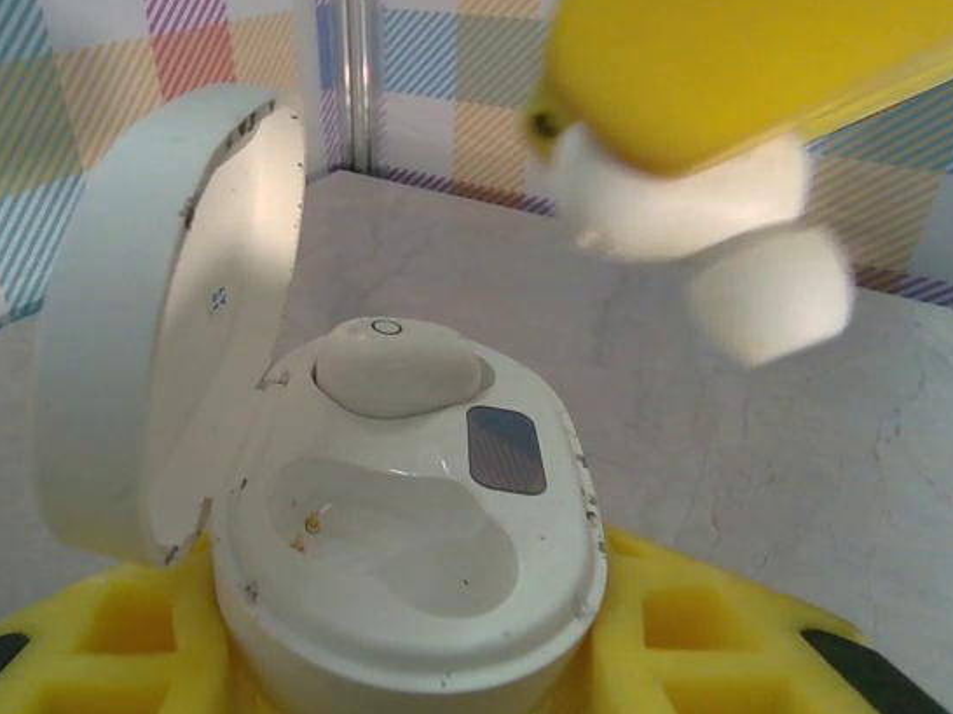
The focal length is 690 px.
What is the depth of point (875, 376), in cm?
42.6
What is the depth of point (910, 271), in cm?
57.2
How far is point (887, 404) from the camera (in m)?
0.401
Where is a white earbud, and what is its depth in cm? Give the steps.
Position in the image: (386, 369)
Endpoints: (316, 368), (480, 368)
Apparent size = 480 − 316 = 164 px
Real size ≈ 2.1 cm
Depth = focal length × real size / apparent size = 690 × 2.1 / 164 = 8.8 cm
